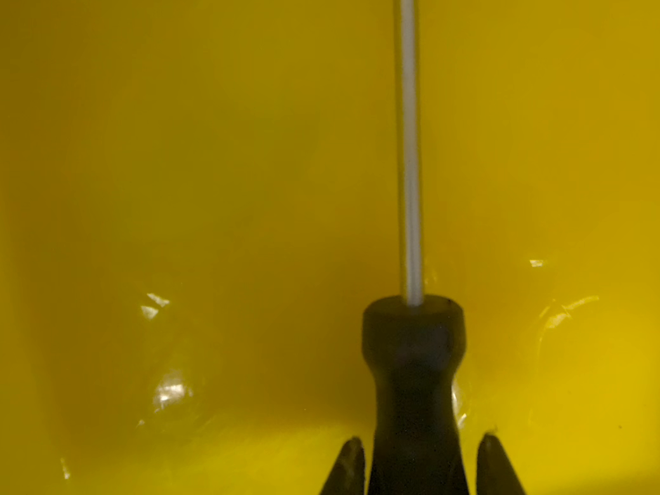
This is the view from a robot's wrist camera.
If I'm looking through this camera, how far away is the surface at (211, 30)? about 0.091 metres
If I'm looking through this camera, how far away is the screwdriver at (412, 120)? about 0.088 metres
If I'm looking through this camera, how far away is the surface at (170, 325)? about 0.107 metres
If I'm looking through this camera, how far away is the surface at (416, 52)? about 0.086 metres
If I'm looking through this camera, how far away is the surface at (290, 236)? about 0.103 metres
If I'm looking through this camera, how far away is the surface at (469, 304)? about 0.108 metres
